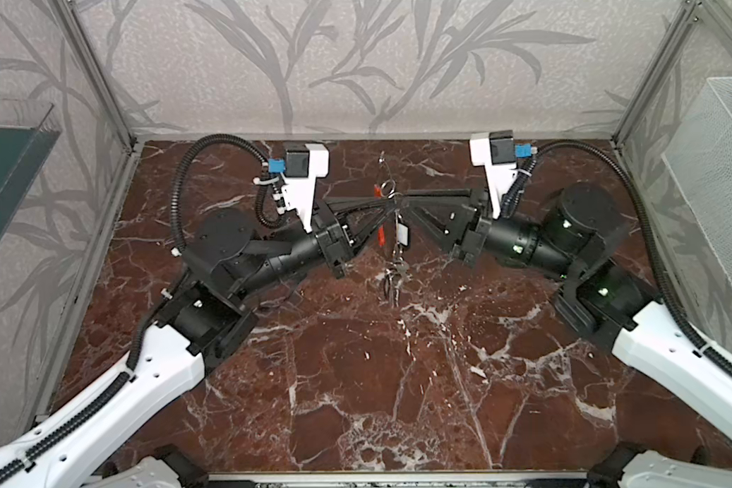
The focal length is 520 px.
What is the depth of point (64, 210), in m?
1.04
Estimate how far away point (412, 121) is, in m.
1.25
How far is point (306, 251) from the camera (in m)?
0.57
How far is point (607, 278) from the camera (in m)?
0.55
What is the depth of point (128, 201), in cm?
113.2
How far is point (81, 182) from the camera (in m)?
1.10
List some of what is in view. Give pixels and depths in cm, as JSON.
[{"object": "metal keyring plate red handle", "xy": [389, 194], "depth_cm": 61.2}]
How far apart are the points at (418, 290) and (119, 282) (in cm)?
57.3
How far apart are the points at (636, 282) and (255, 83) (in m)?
0.87
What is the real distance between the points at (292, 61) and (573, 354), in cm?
79.7
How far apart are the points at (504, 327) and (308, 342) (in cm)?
35.4
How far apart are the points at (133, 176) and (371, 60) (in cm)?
59.7
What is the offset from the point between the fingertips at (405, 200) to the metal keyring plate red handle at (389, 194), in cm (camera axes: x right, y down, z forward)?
-2.0, -0.8, -1.2
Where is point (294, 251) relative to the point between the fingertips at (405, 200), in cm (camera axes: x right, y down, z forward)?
-12.8, 5.4, -5.7
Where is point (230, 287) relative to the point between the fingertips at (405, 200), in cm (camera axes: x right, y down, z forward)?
-18.7, 8.5, -9.8
